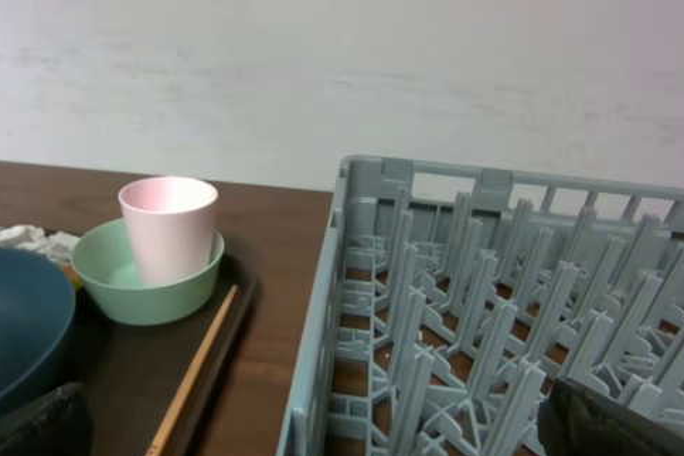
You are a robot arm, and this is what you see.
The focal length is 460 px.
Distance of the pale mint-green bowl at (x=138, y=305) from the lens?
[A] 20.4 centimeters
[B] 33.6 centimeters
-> [B] 33.6 centimeters
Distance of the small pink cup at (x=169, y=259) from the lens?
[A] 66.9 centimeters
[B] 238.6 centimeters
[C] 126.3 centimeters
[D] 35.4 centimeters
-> [D] 35.4 centimeters
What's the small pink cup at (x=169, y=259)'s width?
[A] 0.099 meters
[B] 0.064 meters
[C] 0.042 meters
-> [B] 0.064 meters
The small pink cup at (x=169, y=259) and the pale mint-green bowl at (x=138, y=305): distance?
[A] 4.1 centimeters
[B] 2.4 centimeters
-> [A] 4.1 centimeters
